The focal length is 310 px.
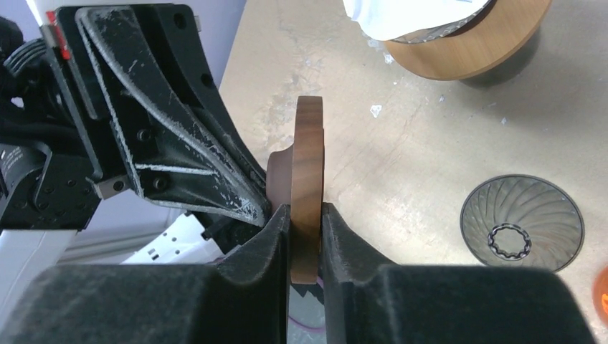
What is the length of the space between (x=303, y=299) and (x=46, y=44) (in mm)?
459

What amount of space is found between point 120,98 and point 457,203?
0.347 meters

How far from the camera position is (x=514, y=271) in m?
0.034

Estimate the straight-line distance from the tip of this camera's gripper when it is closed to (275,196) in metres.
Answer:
0.017

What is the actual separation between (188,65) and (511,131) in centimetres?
32.3

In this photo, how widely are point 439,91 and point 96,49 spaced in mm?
344

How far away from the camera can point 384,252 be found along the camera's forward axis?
1.389ft

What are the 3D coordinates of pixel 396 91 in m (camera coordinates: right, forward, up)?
(0.113, 0.403, 0.111)

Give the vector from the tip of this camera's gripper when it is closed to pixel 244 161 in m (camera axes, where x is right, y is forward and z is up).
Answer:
(-0.031, 0.009, 0.023)

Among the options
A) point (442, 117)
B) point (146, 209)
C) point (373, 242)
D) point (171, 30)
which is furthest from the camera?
point (146, 209)

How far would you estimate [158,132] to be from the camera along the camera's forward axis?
0.167m

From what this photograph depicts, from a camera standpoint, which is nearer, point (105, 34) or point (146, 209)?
point (105, 34)

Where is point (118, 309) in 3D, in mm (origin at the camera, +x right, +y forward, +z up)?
(-19, 31, -13)

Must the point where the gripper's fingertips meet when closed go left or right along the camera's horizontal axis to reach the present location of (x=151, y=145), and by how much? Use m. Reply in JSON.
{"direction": "left", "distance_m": 0.085}

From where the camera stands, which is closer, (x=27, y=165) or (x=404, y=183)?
(x=27, y=165)

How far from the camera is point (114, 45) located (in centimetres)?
13.9

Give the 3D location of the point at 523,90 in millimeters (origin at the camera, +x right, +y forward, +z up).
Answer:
(222, 319, 90)

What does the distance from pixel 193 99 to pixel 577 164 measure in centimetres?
34.6

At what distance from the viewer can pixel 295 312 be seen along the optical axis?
0.515m

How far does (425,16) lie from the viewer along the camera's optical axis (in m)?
0.165

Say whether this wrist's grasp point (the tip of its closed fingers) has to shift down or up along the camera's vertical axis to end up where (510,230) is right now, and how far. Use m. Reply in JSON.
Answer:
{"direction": "down", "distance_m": 0.030}

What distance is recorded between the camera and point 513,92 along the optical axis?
0.325 meters

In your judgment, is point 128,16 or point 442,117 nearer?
point 128,16

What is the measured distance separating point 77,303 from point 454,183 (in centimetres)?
38.5

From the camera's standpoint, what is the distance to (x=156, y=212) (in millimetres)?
713

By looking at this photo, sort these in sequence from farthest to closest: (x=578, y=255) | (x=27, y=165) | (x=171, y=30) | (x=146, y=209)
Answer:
1. (x=146, y=209)
2. (x=578, y=255)
3. (x=27, y=165)
4. (x=171, y=30)

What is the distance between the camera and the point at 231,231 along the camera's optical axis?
41.2 centimetres
